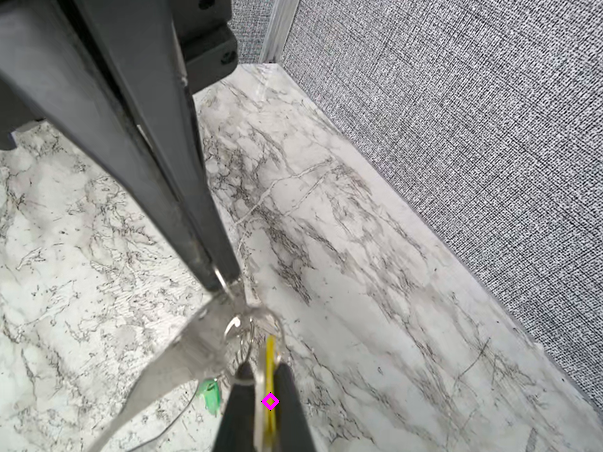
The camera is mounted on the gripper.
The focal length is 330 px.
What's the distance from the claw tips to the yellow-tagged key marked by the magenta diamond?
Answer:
0.016 metres
